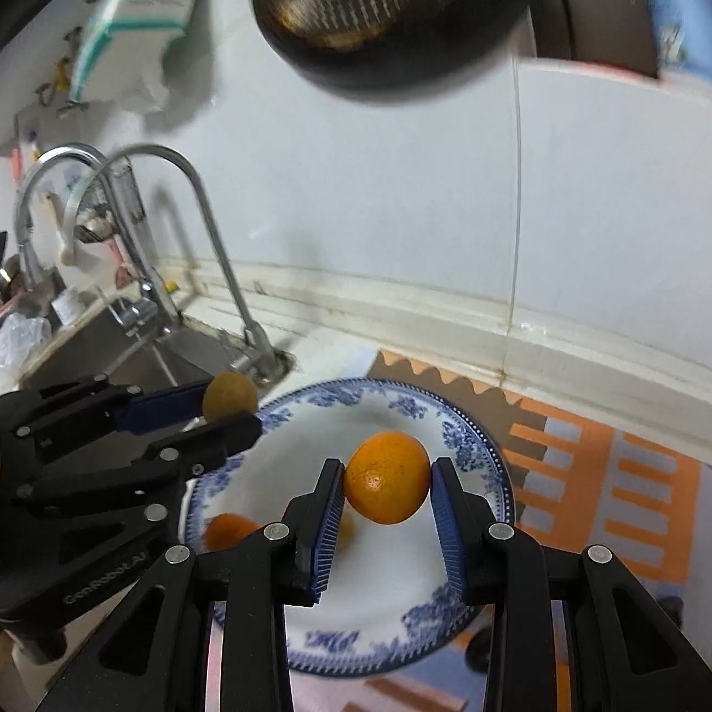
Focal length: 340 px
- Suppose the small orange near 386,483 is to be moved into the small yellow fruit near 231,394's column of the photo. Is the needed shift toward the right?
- No.
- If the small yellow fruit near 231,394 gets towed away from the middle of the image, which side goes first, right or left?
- Left.
